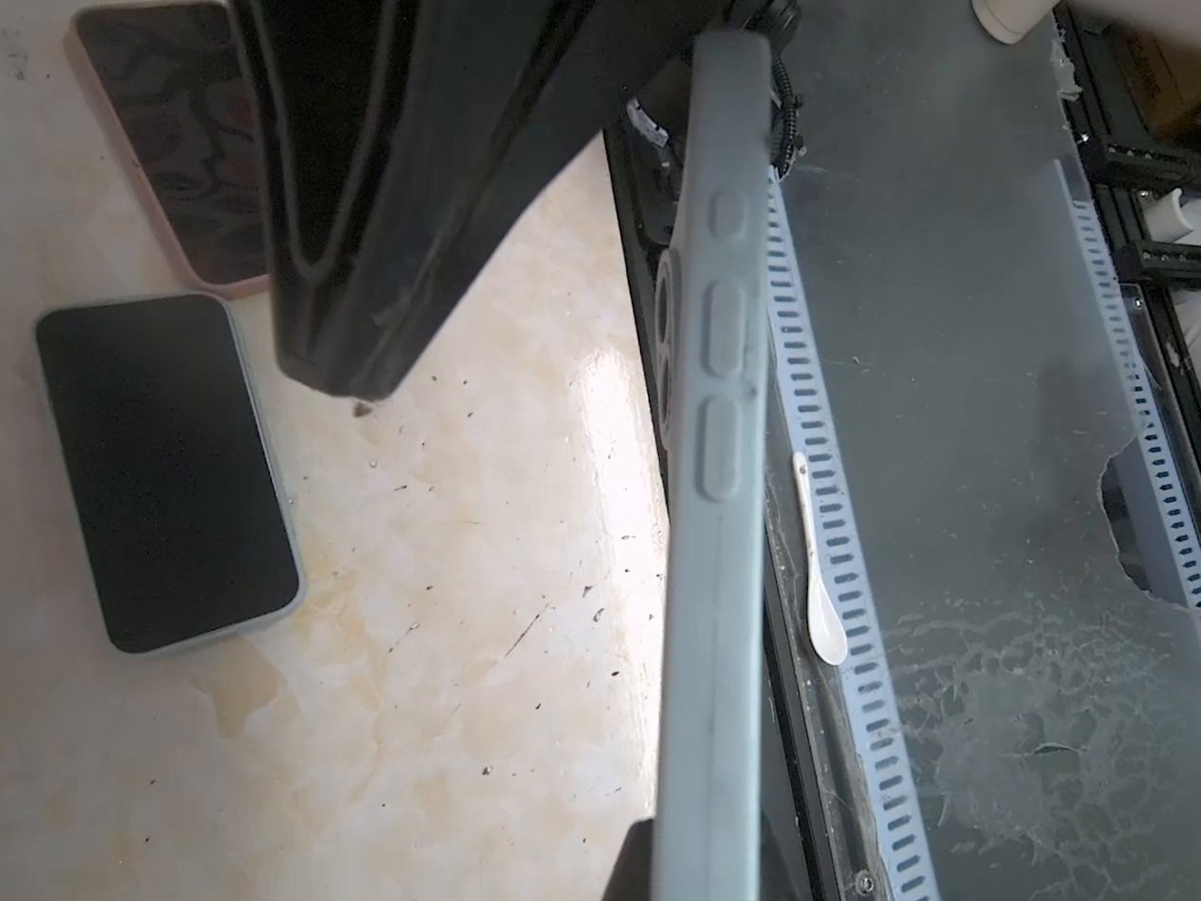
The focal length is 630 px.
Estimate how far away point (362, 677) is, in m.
0.299
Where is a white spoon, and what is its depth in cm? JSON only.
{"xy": [822, 618], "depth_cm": 38.8}
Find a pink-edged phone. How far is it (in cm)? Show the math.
Pixel: (155, 59)
Opposite edges: (139, 4), (224, 295)
Span in pixels = sqrt((224 - 139)^2 + (295 - 4)^2) = 303 px
True span ≈ 15.0 cm
Distance from the camera = focal length * true span / span in pixels = 630 * 15.0 / 303 = 31.2 cm
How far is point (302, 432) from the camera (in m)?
0.314
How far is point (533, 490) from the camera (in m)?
0.350
